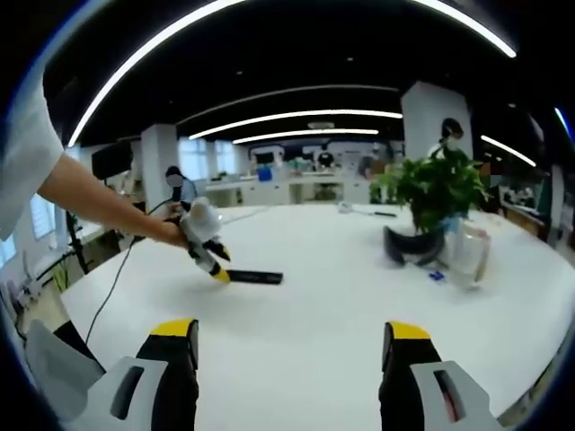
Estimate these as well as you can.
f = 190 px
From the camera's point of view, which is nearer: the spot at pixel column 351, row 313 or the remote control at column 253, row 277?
It's the spot at pixel column 351, row 313.

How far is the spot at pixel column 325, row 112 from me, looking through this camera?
The camera is 340 centimeters from the spot at pixel column 325, row 112.

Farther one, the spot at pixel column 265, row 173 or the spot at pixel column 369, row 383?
the spot at pixel column 265, row 173

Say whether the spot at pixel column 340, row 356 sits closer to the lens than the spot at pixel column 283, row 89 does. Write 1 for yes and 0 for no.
1

